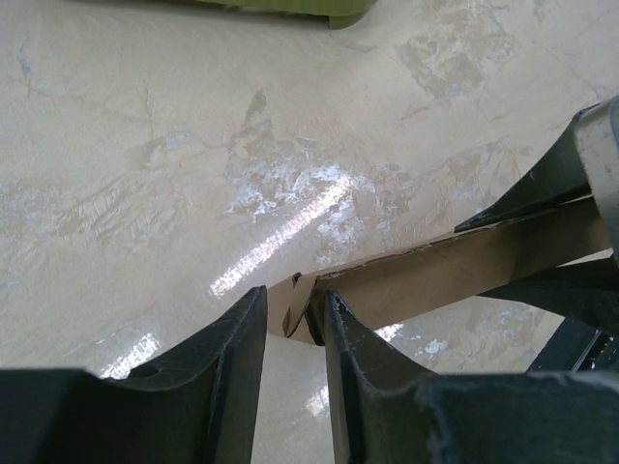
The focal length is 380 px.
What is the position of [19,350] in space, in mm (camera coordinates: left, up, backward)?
(201, -78, -254)

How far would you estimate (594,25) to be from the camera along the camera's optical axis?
0.442m

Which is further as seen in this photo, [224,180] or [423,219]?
[423,219]

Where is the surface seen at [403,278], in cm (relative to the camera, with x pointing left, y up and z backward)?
(-3.9, -2.0, -16.8)

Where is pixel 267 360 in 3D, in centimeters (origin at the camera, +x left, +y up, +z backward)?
(3.6, -9.4, -28.2)

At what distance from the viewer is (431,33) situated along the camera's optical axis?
39.2 centimetres

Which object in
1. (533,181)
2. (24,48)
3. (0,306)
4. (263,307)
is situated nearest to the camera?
(263,307)

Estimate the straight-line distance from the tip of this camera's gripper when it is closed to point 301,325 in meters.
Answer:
0.014

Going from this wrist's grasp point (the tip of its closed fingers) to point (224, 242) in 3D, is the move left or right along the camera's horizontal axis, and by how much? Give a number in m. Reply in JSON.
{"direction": "left", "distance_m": 0.064}

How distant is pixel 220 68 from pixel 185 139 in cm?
7.7

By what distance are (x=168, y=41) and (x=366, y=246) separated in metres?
0.252

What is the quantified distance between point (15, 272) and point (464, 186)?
371 mm

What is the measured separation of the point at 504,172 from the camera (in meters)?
0.366

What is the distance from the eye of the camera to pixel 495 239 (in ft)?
0.601

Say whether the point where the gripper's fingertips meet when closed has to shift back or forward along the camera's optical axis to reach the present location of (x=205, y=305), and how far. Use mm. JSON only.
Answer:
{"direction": "forward", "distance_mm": 135}

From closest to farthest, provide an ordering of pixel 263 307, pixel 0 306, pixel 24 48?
pixel 263 307
pixel 0 306
pixel 24 48

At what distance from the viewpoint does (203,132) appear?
317 millimetres

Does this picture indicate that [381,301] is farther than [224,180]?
No

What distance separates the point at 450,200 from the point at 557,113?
0.174 metres

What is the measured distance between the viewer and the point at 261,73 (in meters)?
0.342

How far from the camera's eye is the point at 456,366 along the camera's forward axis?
0.308 meters

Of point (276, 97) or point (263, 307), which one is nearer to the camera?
point (263, 307)

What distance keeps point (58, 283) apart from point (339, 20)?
1.084 feet

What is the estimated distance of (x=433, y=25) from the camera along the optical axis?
396 mm

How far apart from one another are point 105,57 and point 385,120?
251mm

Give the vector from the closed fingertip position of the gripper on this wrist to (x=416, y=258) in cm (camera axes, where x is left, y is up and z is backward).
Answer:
(-5.4, 1.4, -2.3)

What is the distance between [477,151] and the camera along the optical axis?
0.366m
